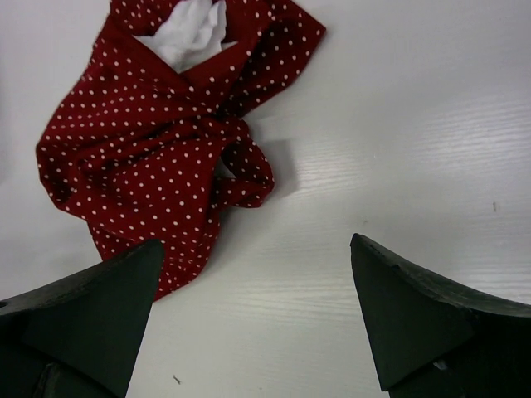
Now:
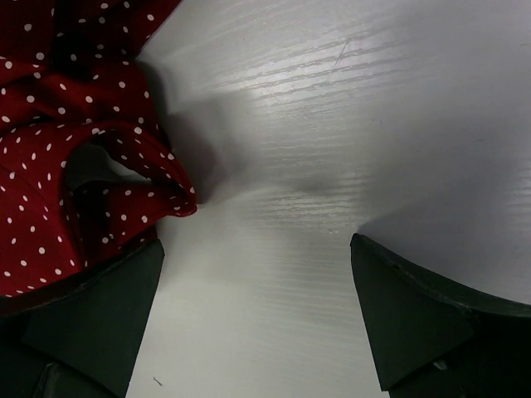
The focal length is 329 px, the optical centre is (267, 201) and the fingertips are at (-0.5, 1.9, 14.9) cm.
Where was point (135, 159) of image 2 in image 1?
[239, 164]
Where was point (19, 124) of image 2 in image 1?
[185, 137]
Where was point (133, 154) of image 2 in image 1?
[241, 160]
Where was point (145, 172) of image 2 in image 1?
[240, 174]
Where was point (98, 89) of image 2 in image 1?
[227, 128]
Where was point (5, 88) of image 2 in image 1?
[182, 120]
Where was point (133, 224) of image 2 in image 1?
[232, 197]
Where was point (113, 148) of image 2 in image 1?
[226, 159]
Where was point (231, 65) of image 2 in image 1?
[297, 126]
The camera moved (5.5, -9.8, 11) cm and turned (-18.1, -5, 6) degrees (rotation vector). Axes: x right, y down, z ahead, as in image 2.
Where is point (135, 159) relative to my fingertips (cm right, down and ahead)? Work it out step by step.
Match in image 1: (239, 164)
Lens distortion: small
Without the rotation = (239, 164) rotated by (18.1, 5, -6) degrees = (257, 54)
Parallax in x = 257 − 135 = 122 px
Pixels from centre = 257 − 267 = -10 px
Depth = (focal length × move right − pixels from centre × move ahead) ÷ parallax = (329 × 5.5 − (-10) × 11) ÷ 122 = (1809.5 − (-110)) ÷ 122 = 1919.5 ÷ 122 = 15.7 cm
Right of the camera = (x − centre x) × depth ÷ focal length = (135 − 267) × 15.7 ÷ 329 = -6.3 cm
Down from the camera = (y − centre y) × depth ÷ focal length = (159 − 201) × 15.7 ÷ 329 = -2.0 cm
Offset = (right, down, depth) − fingertips = (-6.3, -2.0, 15.7) − (-0.5, 1.9, 14.9) = (-5.8, -3.9, 0.8) cm
Between the fingers? no
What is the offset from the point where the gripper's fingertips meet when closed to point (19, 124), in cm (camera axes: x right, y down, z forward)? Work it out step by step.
Match in image 1: (185, 137)
Lens distortion: small
Without the rotation = (185, 137) rotated by (18.1, 5, -6) degrees = (195, 29)
Parallax in x = 195 − 19 = 176 px
Pixels from centre = 195 − 267 = -72 px
Depth = (focal length × move right − pixels from centre × move ahead) ÷ parallax = (329 × 5.5 − (-72) × 11) ÷ 176 = (1809.5 − (-792)) ÷ 176 = 2601.5 ÷ 176 = 14.8 cm
Right of the camera = (x − centre x) × depth ÷ focal length = (19 − 267) × 14.8 ÷ 329 = -11.2 cm
Down from the camera = (y − centre y) × depth ÷ focal length = (124 − 201) × 14.8 ÷ 329 = -3.5 cm
Offset = (right, down, depth) − fingertips = (-11.2, -3.5, 14.8) − (-0.5, 1.9, 14.9) = (-10.7, -5.4, -0.1) cm
Between the fingers? no
